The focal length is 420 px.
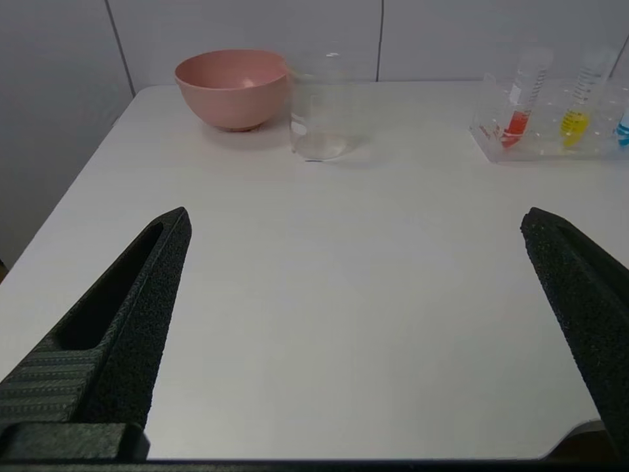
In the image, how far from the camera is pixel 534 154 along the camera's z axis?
0.497 meters

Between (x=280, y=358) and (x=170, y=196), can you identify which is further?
(x=170, y=196)

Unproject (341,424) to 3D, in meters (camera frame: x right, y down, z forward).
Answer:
(0.017, 0.123, 0.276)

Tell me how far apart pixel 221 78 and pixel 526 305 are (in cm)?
48.4

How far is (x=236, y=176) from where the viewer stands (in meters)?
0.485

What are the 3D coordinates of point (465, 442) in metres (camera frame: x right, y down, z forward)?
(0.096, 0.131, 0.265)

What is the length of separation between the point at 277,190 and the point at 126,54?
1.301 feet

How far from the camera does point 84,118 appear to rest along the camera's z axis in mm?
738

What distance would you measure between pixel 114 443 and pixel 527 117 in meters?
0.525

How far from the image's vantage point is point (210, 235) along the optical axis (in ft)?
1.364

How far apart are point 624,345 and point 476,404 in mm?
234

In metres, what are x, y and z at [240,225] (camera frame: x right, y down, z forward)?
(-0.074, -0.011, 0.424)

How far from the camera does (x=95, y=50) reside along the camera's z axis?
65.5 cm

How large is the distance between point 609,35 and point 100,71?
2.656ft

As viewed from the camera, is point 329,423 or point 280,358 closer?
point 329,423

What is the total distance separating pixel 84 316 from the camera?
80 mm

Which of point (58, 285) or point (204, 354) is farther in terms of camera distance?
point (58, 285)

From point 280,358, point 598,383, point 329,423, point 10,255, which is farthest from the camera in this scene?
point 10,255

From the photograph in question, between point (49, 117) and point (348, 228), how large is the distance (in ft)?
2.030

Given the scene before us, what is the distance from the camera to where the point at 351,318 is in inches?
13.35

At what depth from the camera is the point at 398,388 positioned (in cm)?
29.3

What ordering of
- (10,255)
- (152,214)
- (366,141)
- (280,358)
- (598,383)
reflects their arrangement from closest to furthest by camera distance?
(598,383), (280,358), (152,214), (366,141), (10,255)

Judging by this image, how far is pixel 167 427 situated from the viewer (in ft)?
0.915
